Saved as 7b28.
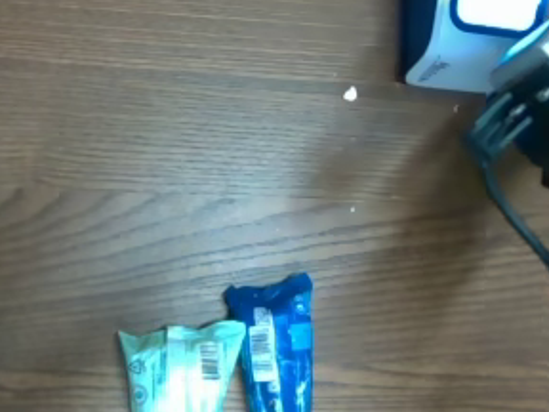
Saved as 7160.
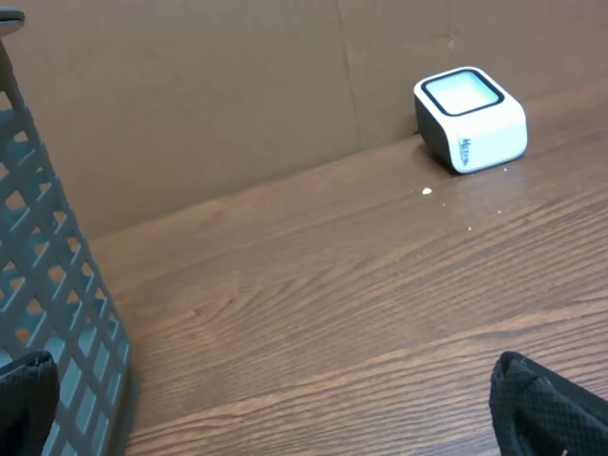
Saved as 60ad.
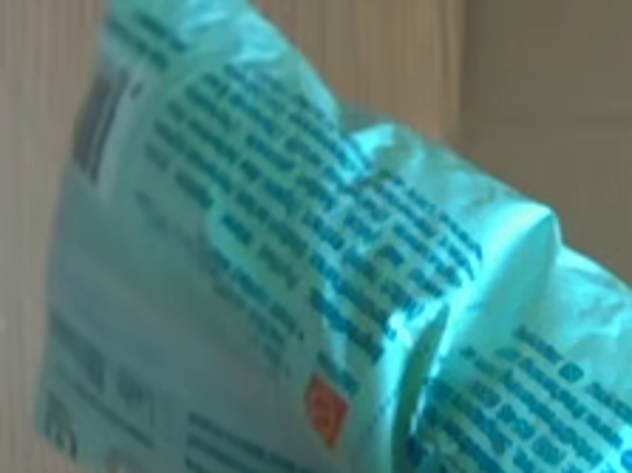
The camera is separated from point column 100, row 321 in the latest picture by 11 centimetres.
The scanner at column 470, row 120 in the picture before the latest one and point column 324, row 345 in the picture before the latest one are 31 centimetres apart.
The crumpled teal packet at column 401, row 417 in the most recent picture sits 8 centimetres from the camera.
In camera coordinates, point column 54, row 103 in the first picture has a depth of 43 centimetres.
